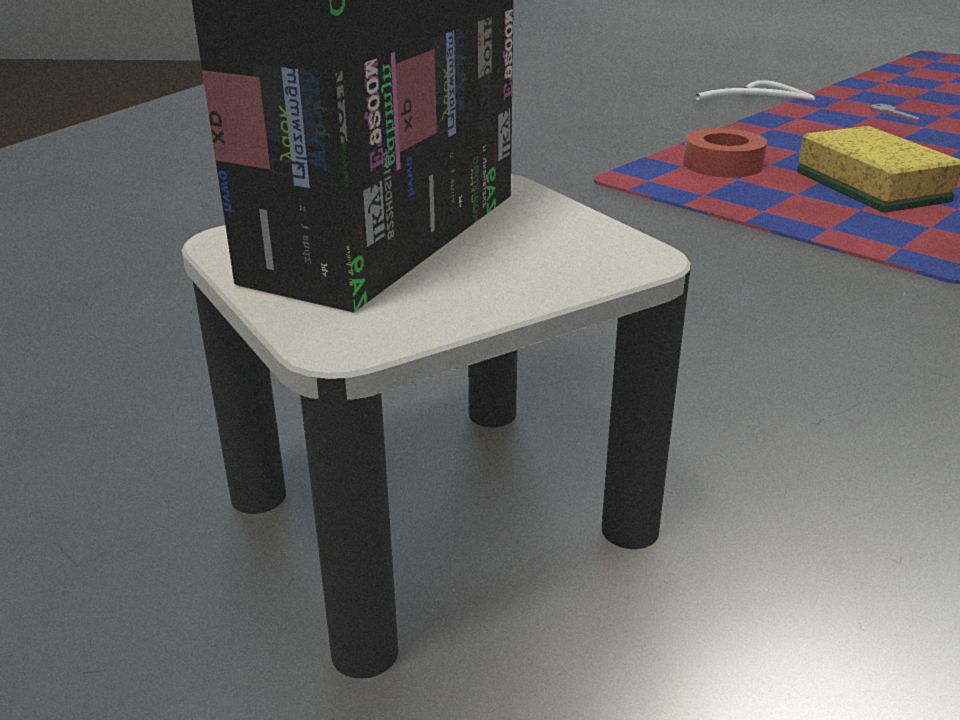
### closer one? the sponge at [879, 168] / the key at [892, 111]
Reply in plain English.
The sponge sits closer.

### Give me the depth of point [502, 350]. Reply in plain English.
Approximately 9.5 inches.

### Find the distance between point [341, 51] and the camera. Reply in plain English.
8.4 inches, roughly.

